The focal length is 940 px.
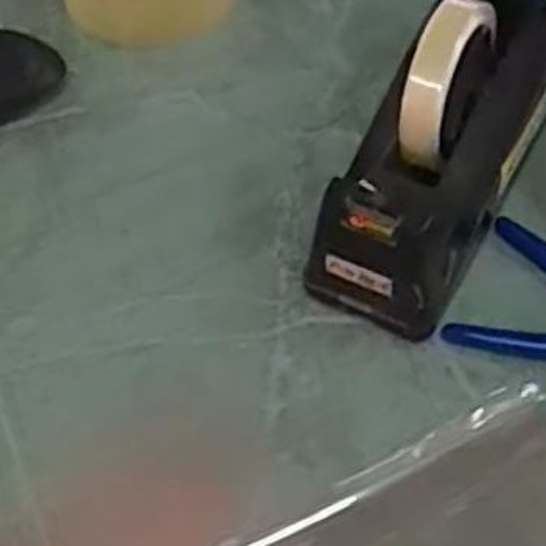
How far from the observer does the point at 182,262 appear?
0.555 m

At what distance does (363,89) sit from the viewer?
62.2 cm

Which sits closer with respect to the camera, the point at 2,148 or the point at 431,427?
the point at 431,427

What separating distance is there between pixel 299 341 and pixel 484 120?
15.8 cm

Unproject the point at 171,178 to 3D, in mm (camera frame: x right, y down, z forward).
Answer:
(-64, -60, 595)

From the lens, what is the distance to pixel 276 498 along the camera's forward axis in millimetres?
464

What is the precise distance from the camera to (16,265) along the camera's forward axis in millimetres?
555

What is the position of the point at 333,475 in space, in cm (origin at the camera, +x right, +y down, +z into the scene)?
(3.0, 10.0, 47.1)

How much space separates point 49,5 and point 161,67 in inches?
4.13

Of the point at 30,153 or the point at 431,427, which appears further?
the point at 30,153

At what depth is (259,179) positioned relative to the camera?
0.595m

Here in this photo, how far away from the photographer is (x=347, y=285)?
500 millimetres

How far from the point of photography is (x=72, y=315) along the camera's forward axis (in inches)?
21.19

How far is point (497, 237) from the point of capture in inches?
21.57

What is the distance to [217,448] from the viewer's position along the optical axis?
48.9 cm

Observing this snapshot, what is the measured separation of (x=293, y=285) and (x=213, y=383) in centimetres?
7.4

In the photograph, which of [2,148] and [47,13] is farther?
[47,13]

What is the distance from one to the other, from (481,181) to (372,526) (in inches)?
7.41

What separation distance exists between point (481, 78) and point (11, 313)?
29.3cm

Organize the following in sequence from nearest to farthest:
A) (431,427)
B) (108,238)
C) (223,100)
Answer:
(431,427), (108,238), (223,100)

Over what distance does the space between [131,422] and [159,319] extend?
62 mm

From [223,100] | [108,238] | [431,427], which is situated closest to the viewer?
[431,427]

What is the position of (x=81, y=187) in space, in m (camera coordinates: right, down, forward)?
(-0.120, -0.054, 0.586)
